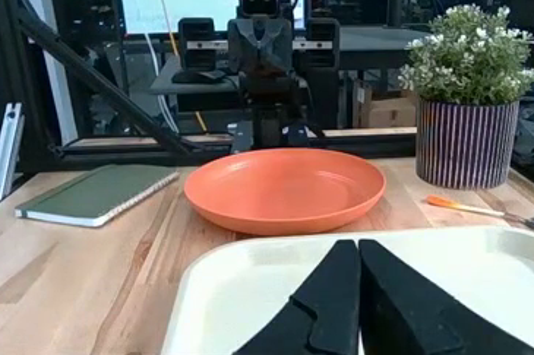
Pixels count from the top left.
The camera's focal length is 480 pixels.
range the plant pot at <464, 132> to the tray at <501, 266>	9 in.
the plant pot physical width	5 in.
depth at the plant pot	26 in.
